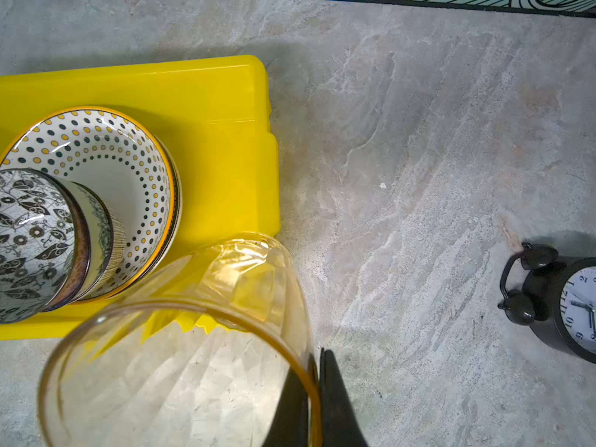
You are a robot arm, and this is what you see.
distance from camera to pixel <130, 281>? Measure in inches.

Its depth is about 10.8 in.

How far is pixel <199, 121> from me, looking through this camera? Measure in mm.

Estimated at 333 mm.

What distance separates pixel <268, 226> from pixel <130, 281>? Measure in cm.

It's about 16.4 cm.

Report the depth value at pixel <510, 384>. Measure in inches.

Maybe 11.1 in.

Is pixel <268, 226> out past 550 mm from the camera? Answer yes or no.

No.

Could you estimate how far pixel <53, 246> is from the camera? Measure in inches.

I'd say 10.4 in.

